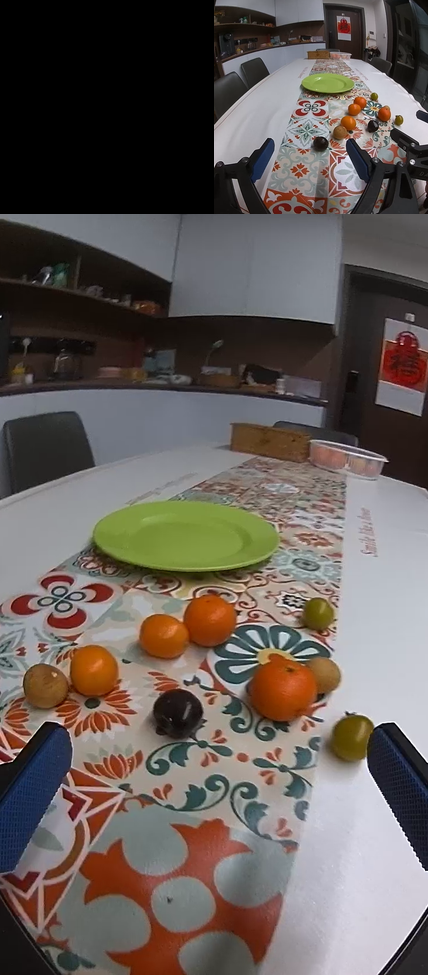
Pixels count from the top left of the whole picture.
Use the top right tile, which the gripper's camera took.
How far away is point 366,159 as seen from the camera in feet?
0.233

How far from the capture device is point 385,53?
5.072 feet

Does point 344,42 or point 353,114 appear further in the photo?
point 344,42

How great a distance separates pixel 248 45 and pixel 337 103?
1804mm

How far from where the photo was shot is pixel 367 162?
0.221 feet

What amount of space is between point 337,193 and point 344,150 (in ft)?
0.279

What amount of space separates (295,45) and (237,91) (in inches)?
65.49

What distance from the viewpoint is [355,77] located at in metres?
0.532

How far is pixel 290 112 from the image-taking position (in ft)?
0.903

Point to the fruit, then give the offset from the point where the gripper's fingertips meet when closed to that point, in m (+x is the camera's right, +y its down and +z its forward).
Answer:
(348,122), offset (0.073, -0.008, 0.081)

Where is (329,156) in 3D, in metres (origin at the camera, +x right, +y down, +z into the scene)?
(0.017, 0.090, 0.168)

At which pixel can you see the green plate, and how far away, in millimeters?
[328, 83], 433 millimeters

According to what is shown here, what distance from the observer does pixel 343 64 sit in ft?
2.748

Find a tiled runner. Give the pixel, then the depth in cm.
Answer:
(308, 164), 15.4 cm

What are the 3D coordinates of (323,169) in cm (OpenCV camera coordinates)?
(0.6, 10.5, 14.7)

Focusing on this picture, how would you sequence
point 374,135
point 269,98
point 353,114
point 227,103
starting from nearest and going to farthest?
point 374,135, point 353,114, point 269,98, point 227,103

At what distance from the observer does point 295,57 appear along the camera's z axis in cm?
195.6

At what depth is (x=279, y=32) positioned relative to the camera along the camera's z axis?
178.6 centimetres

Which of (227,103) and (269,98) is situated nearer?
(269,98)

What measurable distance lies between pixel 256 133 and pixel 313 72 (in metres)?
0.499
